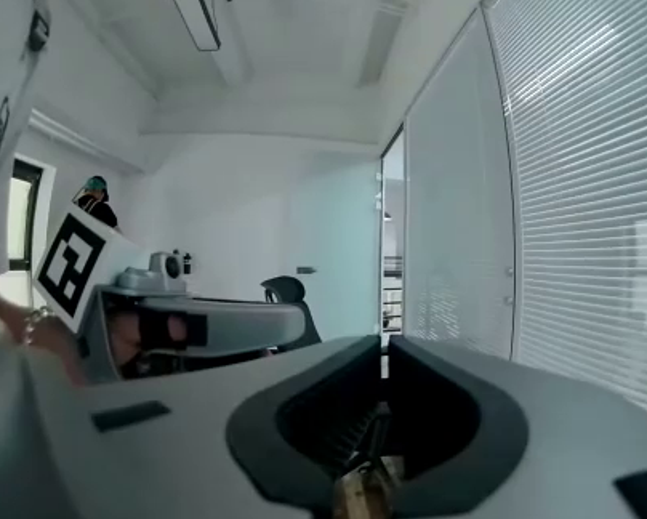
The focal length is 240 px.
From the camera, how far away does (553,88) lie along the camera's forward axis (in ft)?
1.262

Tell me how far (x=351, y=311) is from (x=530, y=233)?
2.252 metres

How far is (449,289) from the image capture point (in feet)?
3.581

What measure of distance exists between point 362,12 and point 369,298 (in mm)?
2986

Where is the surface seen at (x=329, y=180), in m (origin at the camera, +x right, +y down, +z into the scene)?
(0.042, -0.904, 2.710)

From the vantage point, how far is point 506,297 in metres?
0.677

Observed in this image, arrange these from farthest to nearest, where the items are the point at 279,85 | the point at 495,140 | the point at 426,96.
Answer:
the point at 279,85
the point at 426,96
the point at 495,140

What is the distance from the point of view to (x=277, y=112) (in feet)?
8.938

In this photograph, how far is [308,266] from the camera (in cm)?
270.0

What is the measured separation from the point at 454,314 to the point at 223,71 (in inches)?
133.24

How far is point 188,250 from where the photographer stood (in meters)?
2.701

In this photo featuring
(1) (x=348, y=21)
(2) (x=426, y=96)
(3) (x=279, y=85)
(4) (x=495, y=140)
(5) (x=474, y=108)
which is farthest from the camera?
(3) (x=279, y=85)

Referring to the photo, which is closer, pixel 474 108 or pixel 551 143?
pixel 551 143

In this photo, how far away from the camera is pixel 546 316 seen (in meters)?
0.503

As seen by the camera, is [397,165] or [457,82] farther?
[397,165]

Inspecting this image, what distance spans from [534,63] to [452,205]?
0.736 meters

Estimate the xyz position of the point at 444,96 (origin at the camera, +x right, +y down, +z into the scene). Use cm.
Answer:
(66.8, -94.9, 108.6)

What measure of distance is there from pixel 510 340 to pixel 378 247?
6.900 feet

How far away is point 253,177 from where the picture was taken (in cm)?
270.9

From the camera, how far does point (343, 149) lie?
8.914 ft

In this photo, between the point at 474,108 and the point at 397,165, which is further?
the point at 397,165

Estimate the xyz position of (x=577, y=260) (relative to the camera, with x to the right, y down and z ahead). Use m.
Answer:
(0.622, 0.032, 0.400)

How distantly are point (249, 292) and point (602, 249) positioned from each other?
279.6 centimetres
